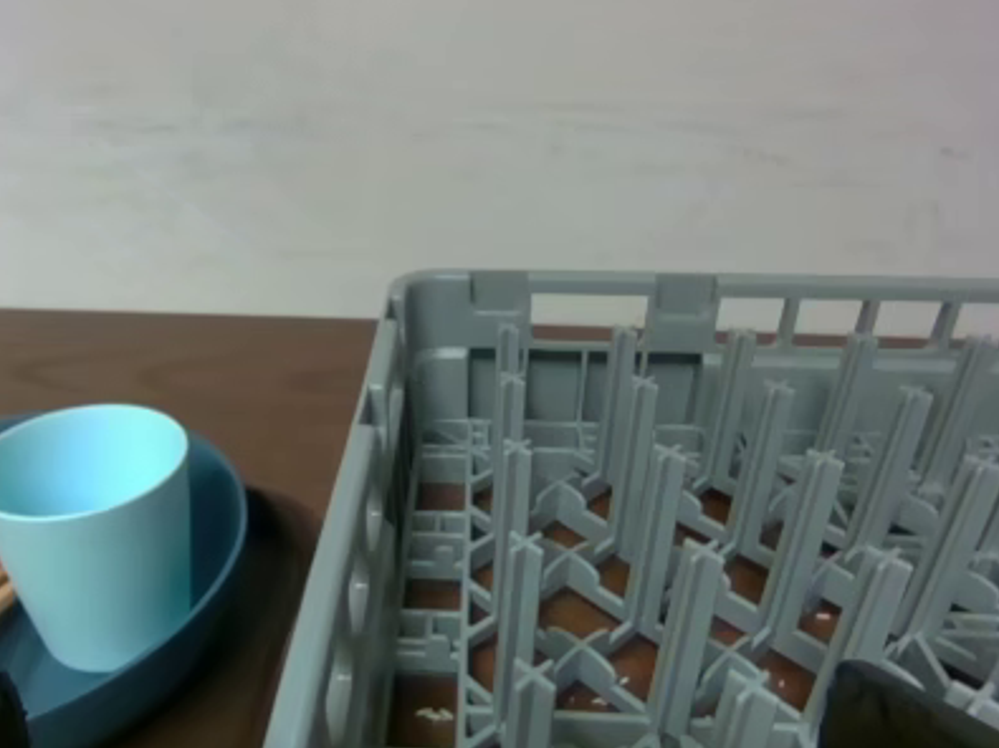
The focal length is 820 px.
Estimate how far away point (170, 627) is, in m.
0.306
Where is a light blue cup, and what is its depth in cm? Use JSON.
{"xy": [77, 478], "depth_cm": 31.6}
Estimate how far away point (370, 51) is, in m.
0.527
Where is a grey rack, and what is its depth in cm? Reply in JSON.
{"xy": [633, 655], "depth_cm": 32.1}
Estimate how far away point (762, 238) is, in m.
0.562
